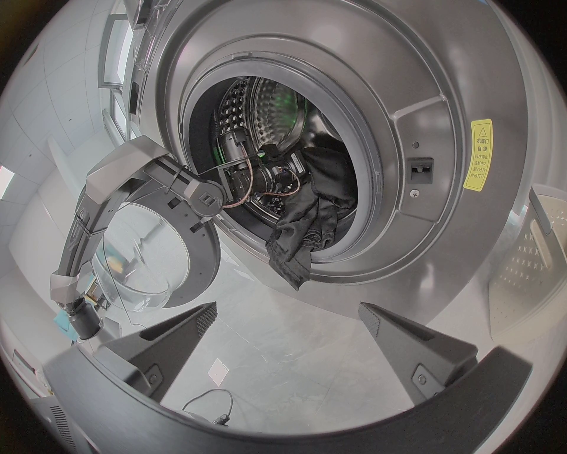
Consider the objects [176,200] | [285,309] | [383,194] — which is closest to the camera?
[383,194]

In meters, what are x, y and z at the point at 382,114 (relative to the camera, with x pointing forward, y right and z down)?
(0.083, 0.071, -0.081)

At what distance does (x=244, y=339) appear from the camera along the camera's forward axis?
510 millimetres

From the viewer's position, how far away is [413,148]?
0.085 metres

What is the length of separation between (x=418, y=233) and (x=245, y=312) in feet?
2.238

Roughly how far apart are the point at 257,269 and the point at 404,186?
490 mm

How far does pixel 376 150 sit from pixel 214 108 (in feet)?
0.793

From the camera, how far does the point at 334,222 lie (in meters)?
0.271

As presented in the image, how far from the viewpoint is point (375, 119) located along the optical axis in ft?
0.288

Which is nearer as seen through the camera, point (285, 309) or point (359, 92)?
point (359, 92)

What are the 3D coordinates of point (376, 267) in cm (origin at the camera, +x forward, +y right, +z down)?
(20.0, 13.5, 6.0)

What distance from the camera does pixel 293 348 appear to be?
0.422 m

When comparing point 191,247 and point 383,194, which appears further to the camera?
point 191,247

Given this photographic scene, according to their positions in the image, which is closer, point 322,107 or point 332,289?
point 322,107

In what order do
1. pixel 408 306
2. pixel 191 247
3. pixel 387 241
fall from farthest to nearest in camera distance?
pixel 191 247, pixel 408 306, pixel 387 241

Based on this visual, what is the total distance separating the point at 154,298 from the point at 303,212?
19.61 inches

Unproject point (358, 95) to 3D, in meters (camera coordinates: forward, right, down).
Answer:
(0.081, 0.053, -0.093)

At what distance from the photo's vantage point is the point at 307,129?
36.7 cm

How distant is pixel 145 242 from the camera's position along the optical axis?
0.290 meters

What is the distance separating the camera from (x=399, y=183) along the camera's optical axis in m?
0.109

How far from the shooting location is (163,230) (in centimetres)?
30.4

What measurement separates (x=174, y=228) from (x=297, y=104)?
44.3 cm

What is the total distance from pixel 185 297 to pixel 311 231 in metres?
0.443
